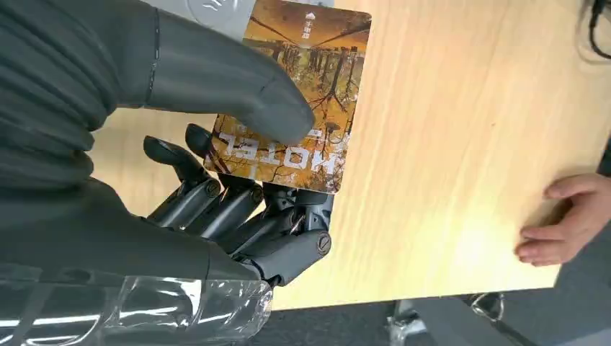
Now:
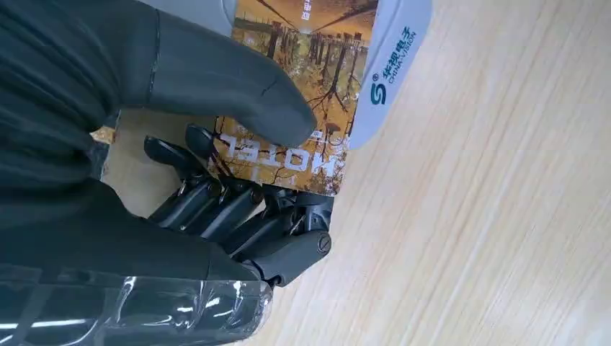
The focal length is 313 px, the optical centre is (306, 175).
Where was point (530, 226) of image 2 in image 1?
[416, 119]
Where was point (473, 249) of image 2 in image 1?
[378, 141]
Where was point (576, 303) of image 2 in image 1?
[457, 175]
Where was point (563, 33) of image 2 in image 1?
out of view
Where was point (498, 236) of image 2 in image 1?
[394, 129]
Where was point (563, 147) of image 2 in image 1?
[429, 54]
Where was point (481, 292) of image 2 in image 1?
[390, 176]
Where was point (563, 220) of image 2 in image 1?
[438, 112]
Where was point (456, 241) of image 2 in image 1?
[364, 136]
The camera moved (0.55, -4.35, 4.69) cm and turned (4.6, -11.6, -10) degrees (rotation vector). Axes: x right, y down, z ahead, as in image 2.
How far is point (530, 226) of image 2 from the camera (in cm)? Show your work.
Match in image 1: (416, 119)
Lens distortion: small
With the camera's turn undone = (416, 119) rotated by (-4.6, 11.6, 10) degrees = (499, 168)
Disparity in y = 168 - 226 = -58 px
Pixels from centre = 168 - 175 = -7 px
Depth = (focal length * move down - pixels from centre * move ahead) / disparity = (313 * (-4.35) - (-7) * 4.69) / (-58) = (-1361.55 - (-32.83)) / (-58) = -1328.72 / (-58) = 22.9 cm
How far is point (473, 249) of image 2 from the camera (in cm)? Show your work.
Match in image 1: (378, 141)
Lens distortion: small
With the camera's turn undone = (378, 141) rotated by (-4.6, 11.6, 10) degrees = (451, 184)
Disparity in y = 184 - 249 = -65 px
Pixels from centre = 184 - 175 = 9 px
Depth = (focal length * move down - pixels from centre * move ahead) / disparity = (313 * (-4.35) - 9 * 4.69) / (-65) = (-1361.55 - 42.21) / (-65) = -1403.76 / (-65) = 21.6 cm
